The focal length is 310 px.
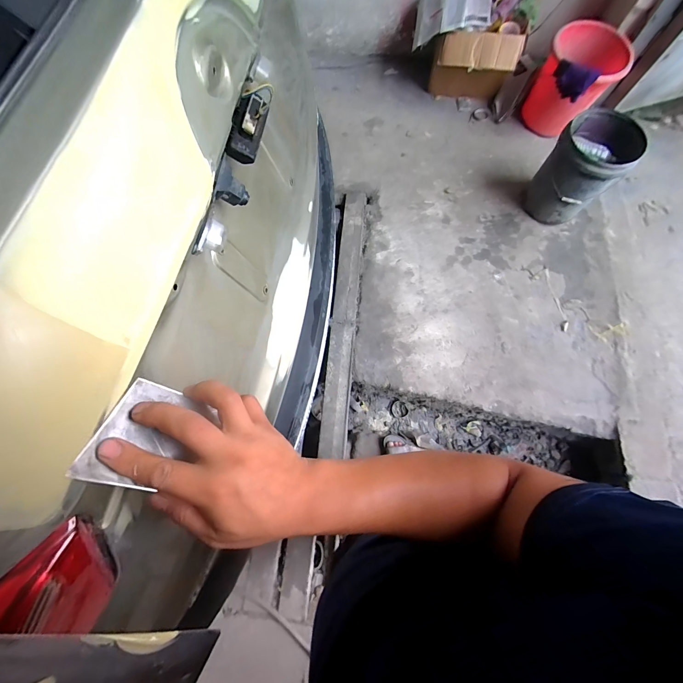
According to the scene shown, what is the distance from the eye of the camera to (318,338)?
2.499ft

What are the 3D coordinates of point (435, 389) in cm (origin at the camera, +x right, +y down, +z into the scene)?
(42.6, 21.6, 139.1)

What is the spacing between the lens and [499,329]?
1492mm

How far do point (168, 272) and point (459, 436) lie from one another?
1.572 metres

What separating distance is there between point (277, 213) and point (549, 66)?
1.951 metres

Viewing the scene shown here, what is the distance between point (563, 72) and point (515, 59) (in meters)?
0.231

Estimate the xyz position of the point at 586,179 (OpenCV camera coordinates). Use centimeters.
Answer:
(111.5, -73.7, 139.0)

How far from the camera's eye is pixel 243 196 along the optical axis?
1.211 feet

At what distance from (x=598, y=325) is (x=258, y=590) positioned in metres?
1.955

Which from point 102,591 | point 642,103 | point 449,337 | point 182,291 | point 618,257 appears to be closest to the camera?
point 102,591

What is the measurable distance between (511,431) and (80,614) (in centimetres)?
168.9

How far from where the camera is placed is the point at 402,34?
1797mm

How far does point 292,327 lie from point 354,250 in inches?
42.56

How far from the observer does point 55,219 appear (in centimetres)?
18.3

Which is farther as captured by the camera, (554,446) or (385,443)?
(554,446)

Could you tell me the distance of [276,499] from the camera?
0.768 feet

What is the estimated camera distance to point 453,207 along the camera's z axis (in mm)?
1653

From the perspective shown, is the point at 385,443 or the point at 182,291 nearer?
the point at 182,291

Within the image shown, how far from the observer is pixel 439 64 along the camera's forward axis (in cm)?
164.8

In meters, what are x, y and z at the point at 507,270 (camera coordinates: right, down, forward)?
(0.854, -0.366, 1.575)

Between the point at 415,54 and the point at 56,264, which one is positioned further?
the point at 415,54

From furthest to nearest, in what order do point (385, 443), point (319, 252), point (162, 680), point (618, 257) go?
1. point (618, 257)
2. point (385, 443)
3. point (319, 252)
4. point (162, 680)

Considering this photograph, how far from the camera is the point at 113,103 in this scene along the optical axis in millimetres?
207
